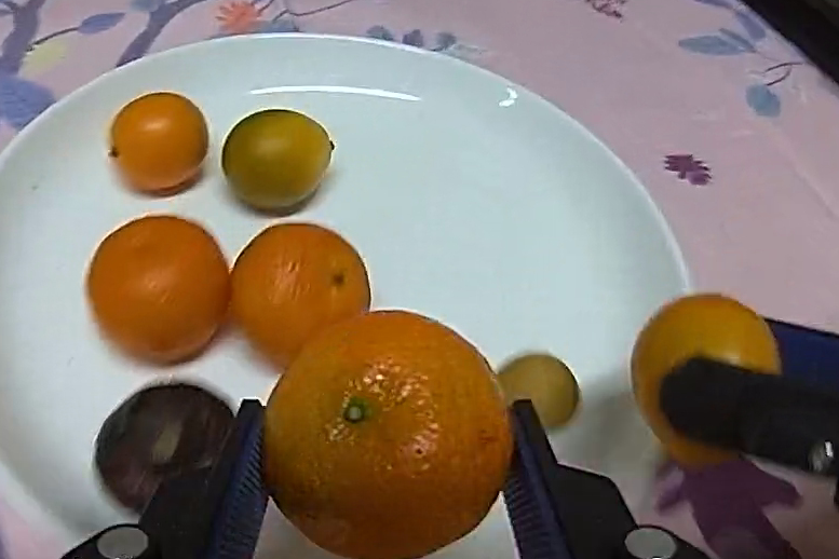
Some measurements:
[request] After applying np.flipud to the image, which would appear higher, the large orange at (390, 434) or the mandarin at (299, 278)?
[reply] the large orange
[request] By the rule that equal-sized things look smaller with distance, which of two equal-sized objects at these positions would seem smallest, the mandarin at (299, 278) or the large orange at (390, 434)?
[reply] the mandarin
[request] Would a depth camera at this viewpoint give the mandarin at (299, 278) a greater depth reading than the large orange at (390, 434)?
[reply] yes
